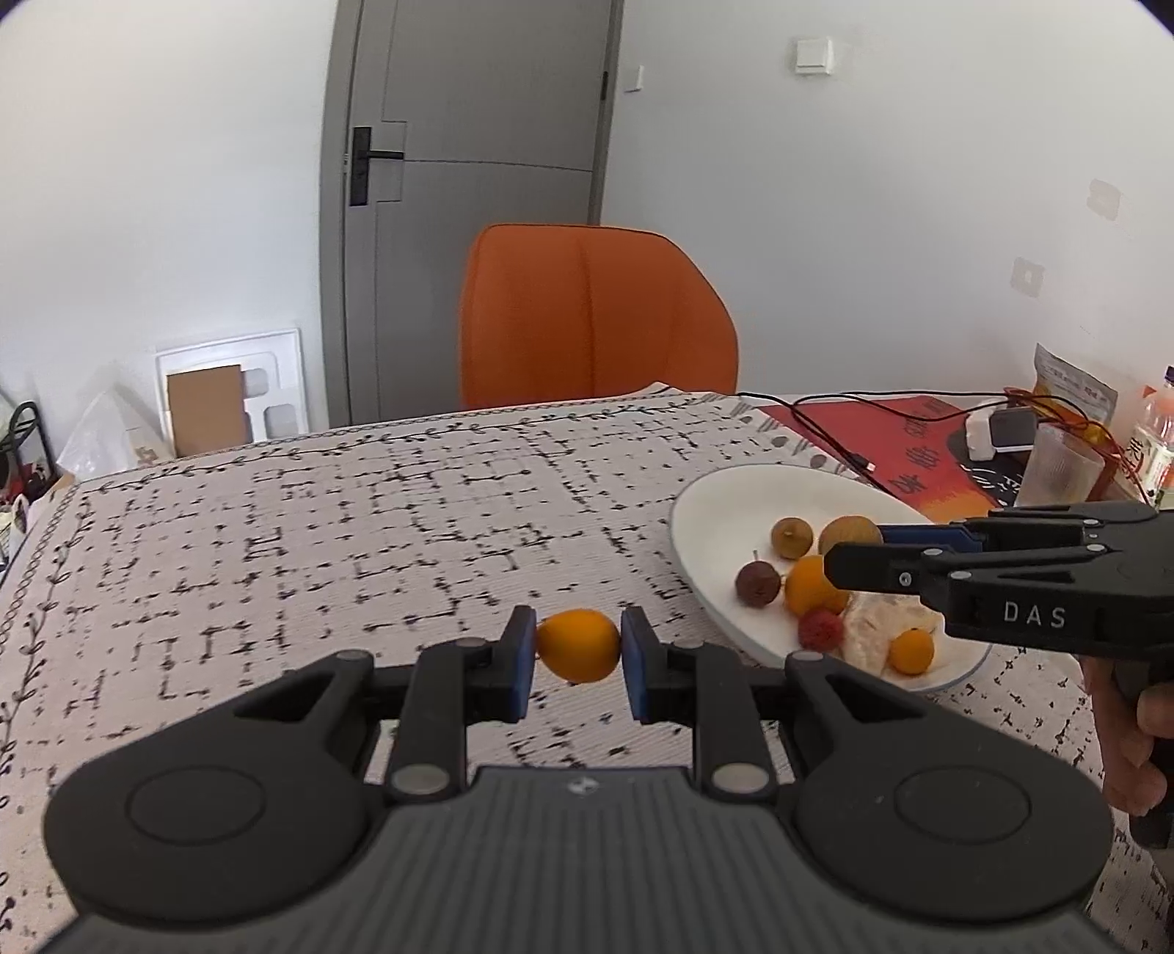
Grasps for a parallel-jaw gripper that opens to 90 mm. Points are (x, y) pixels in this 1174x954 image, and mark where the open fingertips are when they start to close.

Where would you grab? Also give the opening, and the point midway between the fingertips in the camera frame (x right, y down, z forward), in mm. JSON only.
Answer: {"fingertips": [[743, 561], [751, 633]], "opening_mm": 62, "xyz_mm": [90, 58, 286]}

